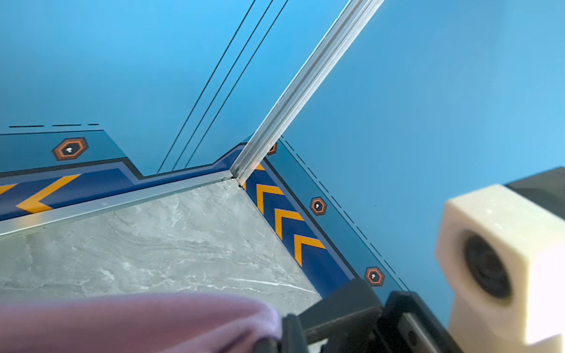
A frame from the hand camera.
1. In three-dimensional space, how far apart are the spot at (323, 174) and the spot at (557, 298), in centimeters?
69.0 centimeters
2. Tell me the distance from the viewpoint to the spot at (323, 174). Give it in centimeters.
77.0 centimeters
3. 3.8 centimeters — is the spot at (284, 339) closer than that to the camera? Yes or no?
no
